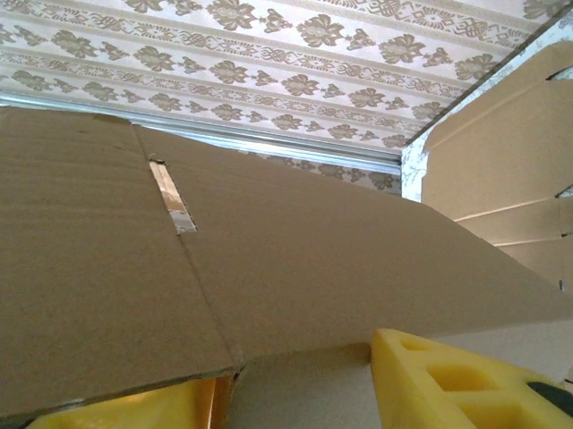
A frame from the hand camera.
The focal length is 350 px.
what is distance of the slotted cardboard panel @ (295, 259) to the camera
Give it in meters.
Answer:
0.119 metres
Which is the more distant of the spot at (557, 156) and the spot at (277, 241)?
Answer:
the spot at (557, 156)
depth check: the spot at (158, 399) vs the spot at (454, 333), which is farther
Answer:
the spot at (454, 333)
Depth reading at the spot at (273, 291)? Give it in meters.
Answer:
0.098 metres
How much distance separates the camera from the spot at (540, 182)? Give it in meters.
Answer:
0.448 metres
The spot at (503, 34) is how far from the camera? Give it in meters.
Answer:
0.507 metres
